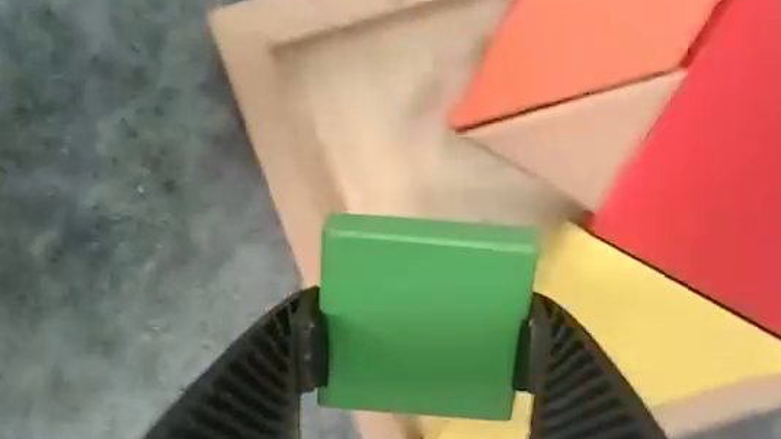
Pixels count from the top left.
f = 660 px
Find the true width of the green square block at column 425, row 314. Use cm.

It measures about 4 cm.

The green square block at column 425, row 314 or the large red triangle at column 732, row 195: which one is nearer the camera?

Looks like the green square block.

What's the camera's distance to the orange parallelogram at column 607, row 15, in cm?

Roughly 13 cm.

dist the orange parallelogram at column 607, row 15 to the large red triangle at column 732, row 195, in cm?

It comes to 5 cm.

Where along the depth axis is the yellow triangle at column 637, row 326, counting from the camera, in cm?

15 cm.

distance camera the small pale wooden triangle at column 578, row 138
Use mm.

139 mm.

